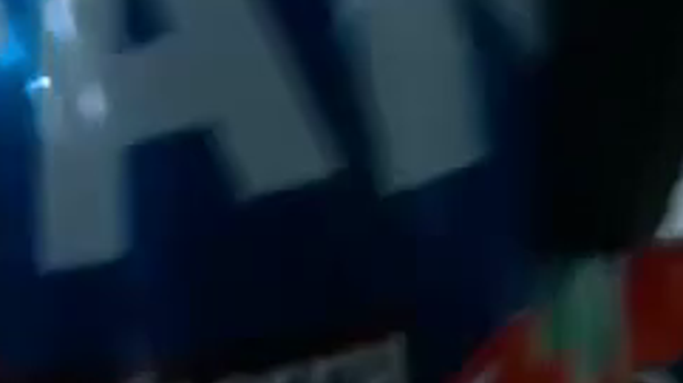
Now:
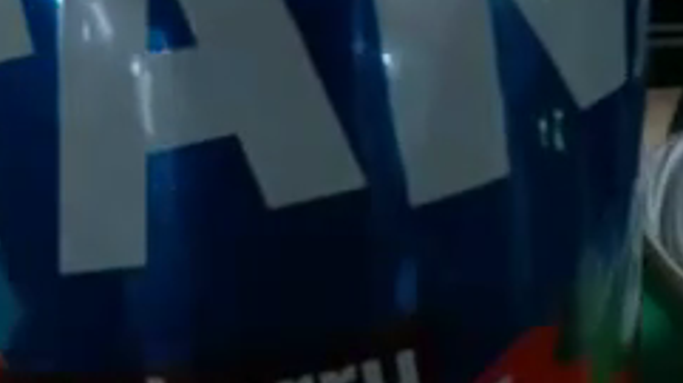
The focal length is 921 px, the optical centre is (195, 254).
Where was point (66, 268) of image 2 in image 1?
moved
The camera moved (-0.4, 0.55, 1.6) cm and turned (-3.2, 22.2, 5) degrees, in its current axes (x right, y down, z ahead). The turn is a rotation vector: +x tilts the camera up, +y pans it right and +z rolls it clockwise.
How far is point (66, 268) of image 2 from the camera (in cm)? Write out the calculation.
Same point in image 1: it moved, so can't triangulate
Depth by eye ≈ 6.5 cm
